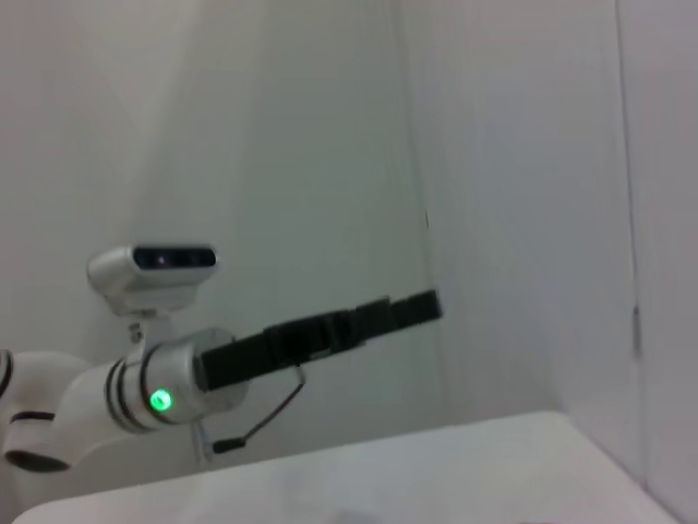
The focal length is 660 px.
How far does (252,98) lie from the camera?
38.56 inches

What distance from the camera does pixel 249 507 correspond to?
628mm

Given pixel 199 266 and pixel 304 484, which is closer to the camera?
pixel 199 266

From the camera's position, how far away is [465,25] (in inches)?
30.81

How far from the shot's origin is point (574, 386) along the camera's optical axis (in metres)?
0.656

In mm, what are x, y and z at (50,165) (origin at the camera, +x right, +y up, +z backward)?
(-434, 139, -946)

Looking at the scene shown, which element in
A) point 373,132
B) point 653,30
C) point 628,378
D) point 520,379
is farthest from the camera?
point 373,132

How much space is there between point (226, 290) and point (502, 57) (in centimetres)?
54.9

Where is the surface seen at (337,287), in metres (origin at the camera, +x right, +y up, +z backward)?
(-0.030, -0.039, -1.053)

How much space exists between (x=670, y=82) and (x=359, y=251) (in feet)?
2.131

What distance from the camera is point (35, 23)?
909 millimetres

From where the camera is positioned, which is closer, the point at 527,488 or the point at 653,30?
the point at 653,30

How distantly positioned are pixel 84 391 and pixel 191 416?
0.355ft

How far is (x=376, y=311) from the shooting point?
0.386 m

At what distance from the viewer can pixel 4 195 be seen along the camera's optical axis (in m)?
0.941

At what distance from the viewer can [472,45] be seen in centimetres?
76.8

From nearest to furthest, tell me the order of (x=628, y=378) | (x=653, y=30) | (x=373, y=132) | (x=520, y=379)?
(x=653, y=30) < (x=628, y=378) < (x=520, y=379) < (x=373, y=132)

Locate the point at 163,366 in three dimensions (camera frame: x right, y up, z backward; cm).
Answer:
(-13.3, -7.1, -45.8)

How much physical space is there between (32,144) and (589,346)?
0.783m

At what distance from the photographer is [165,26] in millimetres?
942

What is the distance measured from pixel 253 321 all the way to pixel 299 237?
0.151m

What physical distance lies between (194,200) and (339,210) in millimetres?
220

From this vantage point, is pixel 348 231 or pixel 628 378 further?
pixel 348 231
